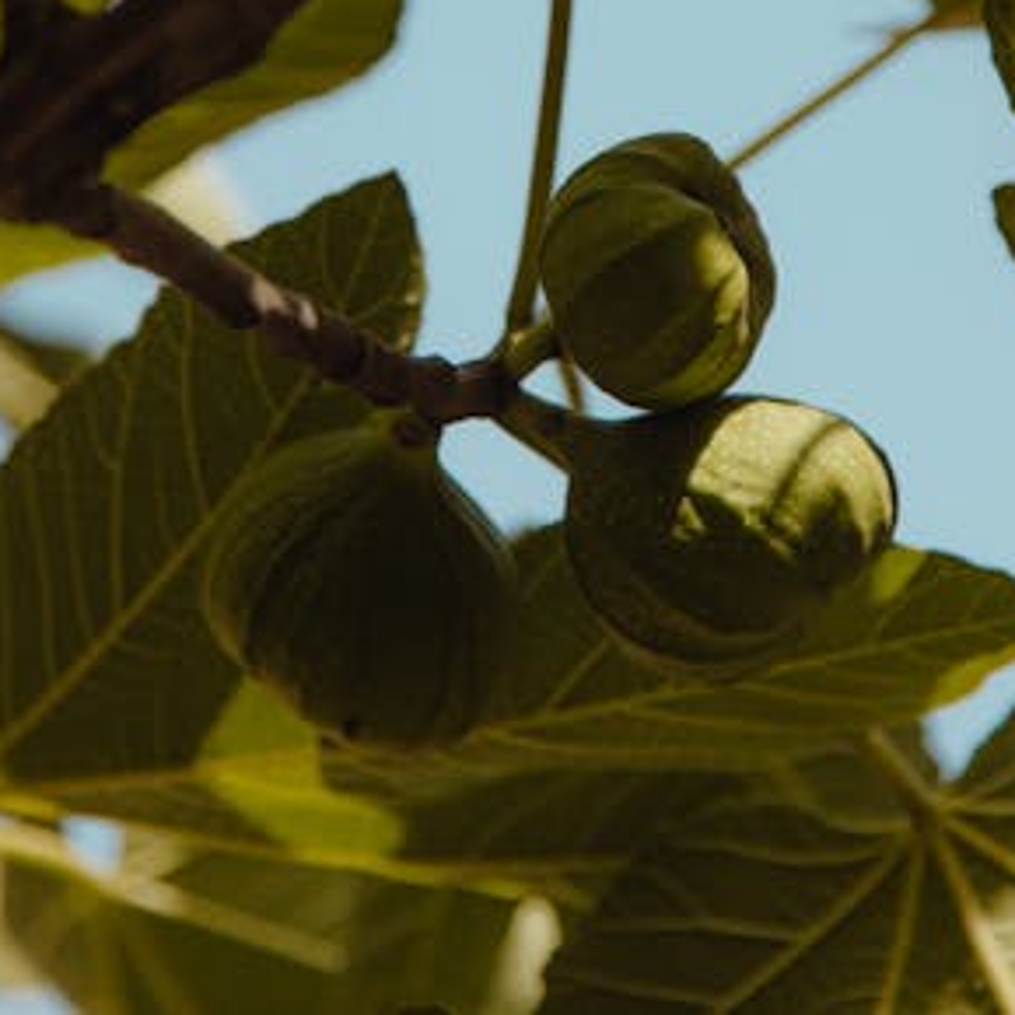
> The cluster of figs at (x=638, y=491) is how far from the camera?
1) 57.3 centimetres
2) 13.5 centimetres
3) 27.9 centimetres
1) 57.3 centimetres
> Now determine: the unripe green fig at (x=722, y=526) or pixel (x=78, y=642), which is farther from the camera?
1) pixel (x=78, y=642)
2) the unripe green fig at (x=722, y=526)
1) pixel (x=78, y=642)
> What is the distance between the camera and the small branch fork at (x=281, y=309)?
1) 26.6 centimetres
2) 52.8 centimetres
2) 52.8 centimetres
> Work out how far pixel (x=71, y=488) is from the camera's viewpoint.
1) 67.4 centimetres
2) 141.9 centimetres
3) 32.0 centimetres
1) 67.4 centimetres
